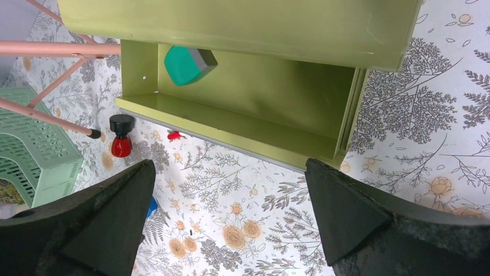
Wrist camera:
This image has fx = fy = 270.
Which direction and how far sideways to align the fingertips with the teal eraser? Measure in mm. 43 mm left
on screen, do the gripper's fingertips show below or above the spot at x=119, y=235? above
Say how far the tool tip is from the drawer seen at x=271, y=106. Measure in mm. 129 mm
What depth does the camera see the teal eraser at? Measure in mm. 277 mm
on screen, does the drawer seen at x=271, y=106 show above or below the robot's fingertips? above
